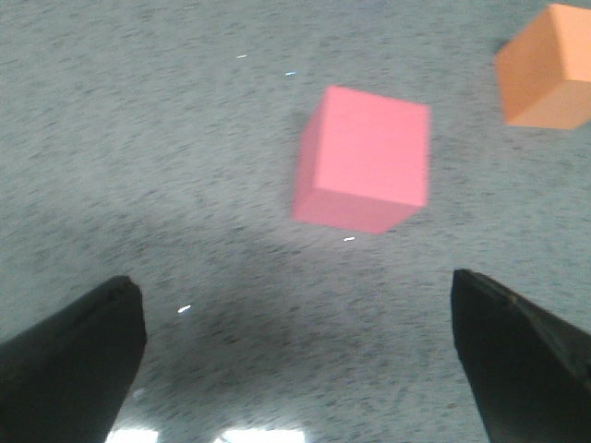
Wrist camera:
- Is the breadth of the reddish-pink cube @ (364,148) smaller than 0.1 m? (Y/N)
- Y.
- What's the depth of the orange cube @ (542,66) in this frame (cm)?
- Estimated at 31.0 cm.
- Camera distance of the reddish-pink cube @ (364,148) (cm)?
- Roughly 23.9 cm.
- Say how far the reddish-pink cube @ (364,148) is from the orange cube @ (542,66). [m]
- Straight line: 0.162 m.
